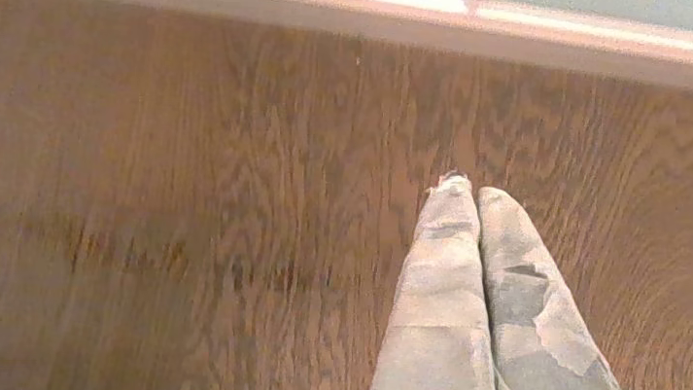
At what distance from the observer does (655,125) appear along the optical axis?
0.658 m

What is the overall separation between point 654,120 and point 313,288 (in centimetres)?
41.3

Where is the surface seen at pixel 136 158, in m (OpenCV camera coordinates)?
(-0.220, -0.037, 0.692)

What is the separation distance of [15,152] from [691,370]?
2.448ft

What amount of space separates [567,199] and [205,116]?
39.8 cm

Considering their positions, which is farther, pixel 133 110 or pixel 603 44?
pixel 133 110

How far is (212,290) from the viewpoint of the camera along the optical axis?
653 mm

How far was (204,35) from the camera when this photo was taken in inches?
28.29

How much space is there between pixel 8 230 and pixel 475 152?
0.496m

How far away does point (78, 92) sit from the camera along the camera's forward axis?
0.714 meters

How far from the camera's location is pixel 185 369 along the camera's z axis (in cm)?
63.7

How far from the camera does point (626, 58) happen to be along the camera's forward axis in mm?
643

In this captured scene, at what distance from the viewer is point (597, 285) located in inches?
24.52

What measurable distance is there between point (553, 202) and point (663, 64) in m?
0.188

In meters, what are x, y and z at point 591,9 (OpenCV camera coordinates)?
(0.235, -0.177, 0.586)

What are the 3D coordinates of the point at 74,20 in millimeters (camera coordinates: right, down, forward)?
(-296, -189, 733)

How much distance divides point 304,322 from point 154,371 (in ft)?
0.518

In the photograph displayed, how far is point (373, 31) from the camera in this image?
69.2 cm

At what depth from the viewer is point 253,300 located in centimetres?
64.8
